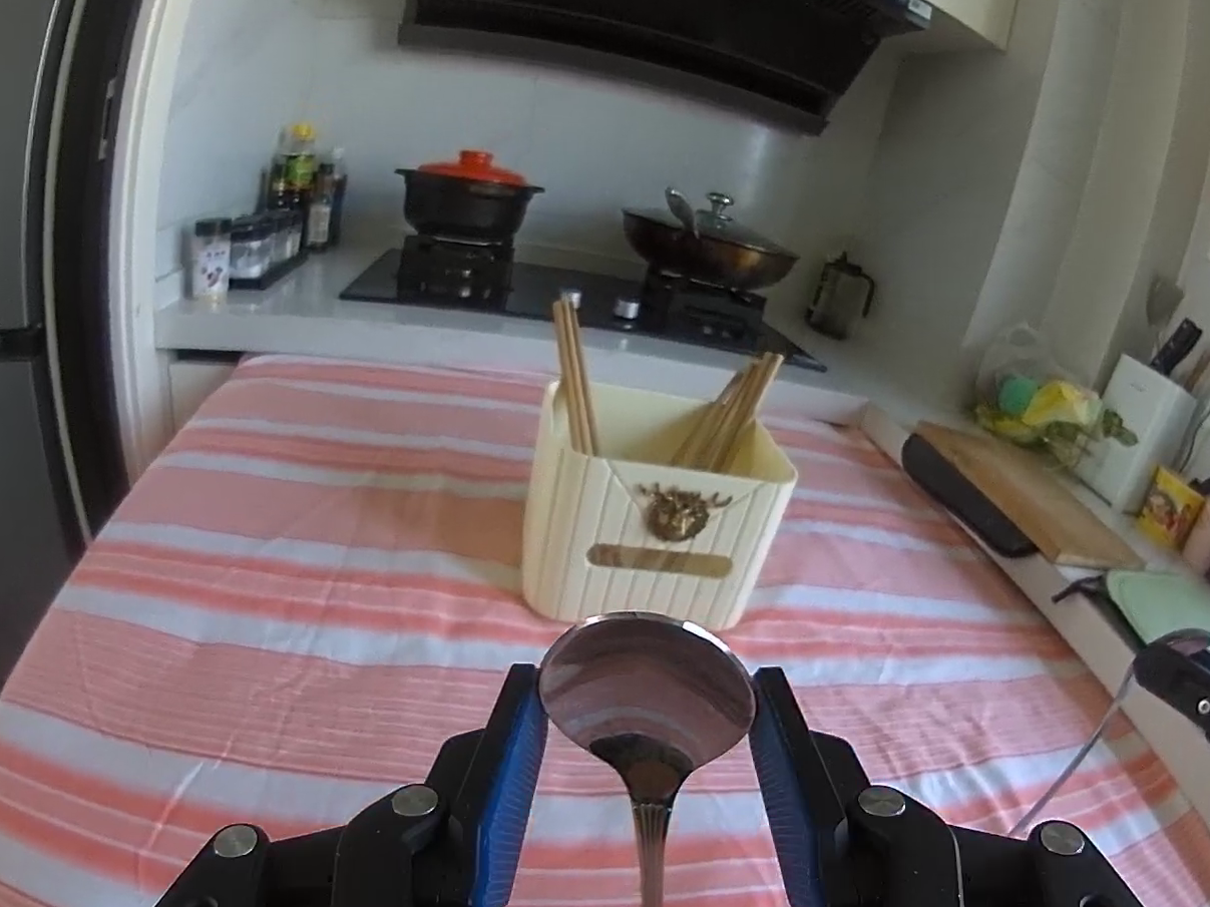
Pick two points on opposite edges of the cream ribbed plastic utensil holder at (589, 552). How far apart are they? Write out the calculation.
Actual size ~ 15.8 cm
Opposite edges: (529, 494), (774, 533)
Size in pixels = sqrt((774 - 529)**2 + (533 - 494)**2) = 248 px
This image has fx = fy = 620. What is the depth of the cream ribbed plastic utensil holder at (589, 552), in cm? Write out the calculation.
Distance = focal length * actual size / size in pixels = 620 * 15.8 / 248 = 39.5 cm
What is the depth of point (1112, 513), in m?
0.806
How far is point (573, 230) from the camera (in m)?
1.188
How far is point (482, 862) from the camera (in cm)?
6.9
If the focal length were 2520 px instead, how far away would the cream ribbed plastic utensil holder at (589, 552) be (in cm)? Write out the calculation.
Distance = focal length * actual size / size in pixels = 2520 * 15.8 / 248 = 160.5 cm
